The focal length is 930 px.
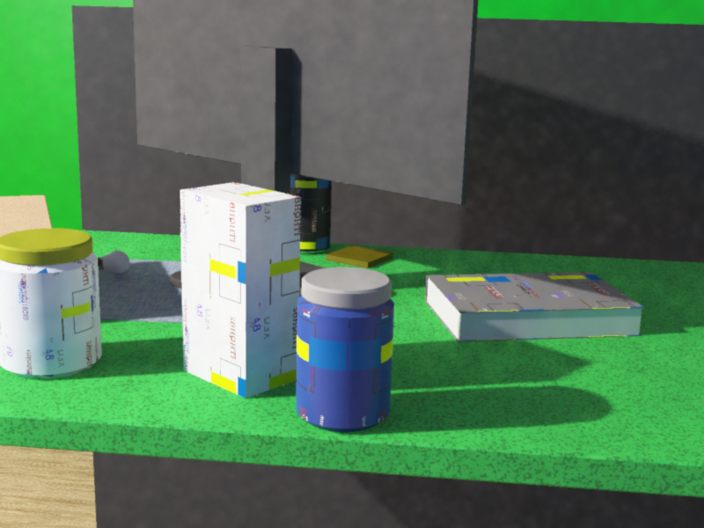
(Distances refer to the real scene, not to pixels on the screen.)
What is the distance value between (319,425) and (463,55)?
14.80 inches

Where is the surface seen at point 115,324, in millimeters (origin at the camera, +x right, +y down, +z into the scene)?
(-247, 63, 974)

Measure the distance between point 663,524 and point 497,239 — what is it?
59.1 cm

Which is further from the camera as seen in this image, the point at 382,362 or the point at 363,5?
the point at 363,5

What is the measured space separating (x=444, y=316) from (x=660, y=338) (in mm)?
227

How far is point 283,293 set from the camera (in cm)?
80.5

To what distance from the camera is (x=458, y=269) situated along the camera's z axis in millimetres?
1222

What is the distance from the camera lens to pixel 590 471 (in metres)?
0.715

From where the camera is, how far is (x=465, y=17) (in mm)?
868

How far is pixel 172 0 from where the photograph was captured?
3.735 ft

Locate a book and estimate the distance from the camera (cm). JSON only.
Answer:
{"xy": [531, 306], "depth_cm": 96.9}

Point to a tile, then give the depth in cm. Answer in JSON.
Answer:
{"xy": [359, 256], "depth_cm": 124.1}

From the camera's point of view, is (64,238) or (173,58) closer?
(64,238)

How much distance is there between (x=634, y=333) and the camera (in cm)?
98.6

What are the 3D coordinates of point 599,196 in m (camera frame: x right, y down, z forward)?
(0.397, -0.108, 1.495)

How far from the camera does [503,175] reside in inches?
59.12

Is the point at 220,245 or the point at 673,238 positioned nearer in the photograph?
the point at 220,245

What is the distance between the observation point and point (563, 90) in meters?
1.458

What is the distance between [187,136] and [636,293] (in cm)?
58.6
